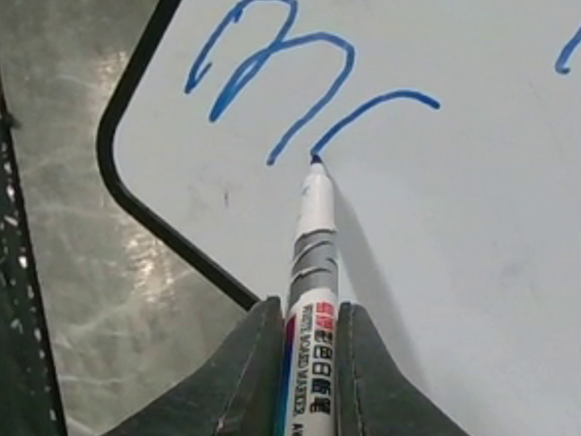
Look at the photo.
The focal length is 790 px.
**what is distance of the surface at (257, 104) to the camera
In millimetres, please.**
215 mm

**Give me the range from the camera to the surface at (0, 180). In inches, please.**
16.7 in

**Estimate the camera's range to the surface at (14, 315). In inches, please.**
16.1 in

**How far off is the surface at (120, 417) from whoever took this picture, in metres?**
0.397 m

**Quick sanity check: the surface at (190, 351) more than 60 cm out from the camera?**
no

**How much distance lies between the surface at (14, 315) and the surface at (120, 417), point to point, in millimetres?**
76 mm

